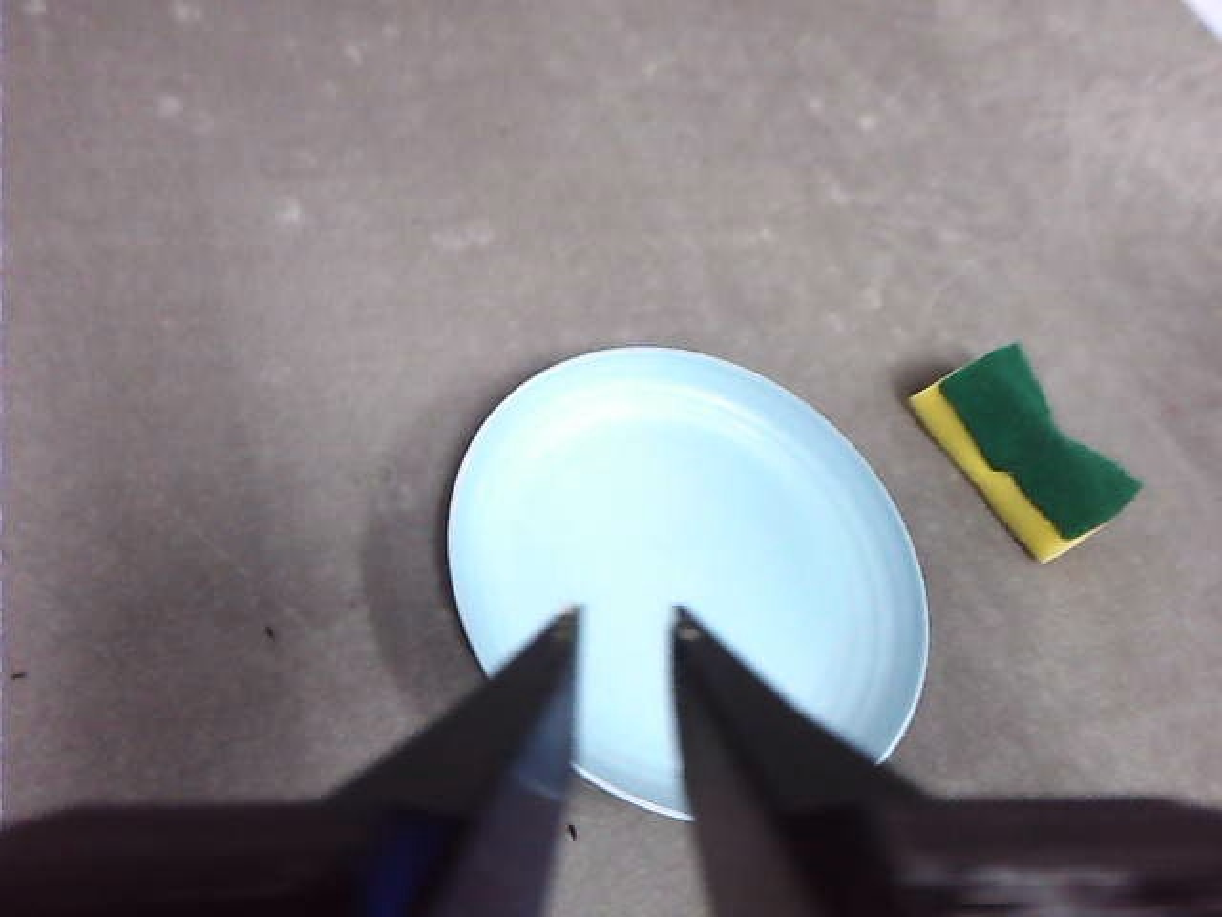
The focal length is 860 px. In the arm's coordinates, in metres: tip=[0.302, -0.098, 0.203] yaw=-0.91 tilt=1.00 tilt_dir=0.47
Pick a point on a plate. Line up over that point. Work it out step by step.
Plate: at (642, 482)
Where the gripper would land: (459, 866)
Gap right in the image ≈ 0.061 m
Gap up in the image ≈ 0.153 m
Image right, in the arm's axes = (cos(yaw), sin(yaw)) = (cos(-0.91), sin(-0.91)) = (0.614, -0.790)
Image up, in the arm's axes = (-sin(yaw), cos(yaw)) = (0.790, 0.614)
Move = gap right × image right + gap up × image up = 0.061 × (0.614, -0.790) + 0.153 × (0.790, 0.614) = (0.158, 0.046) m
New position = tip + move = (0.302, -0.098) + (0.158, 0.046) = (0.460, -0.052) m
Distance to move = √(0.158² + 0.046²) = 0.165 m
Already lined up (within 0.02 m)? 0.165 ≥ 0.02, so no
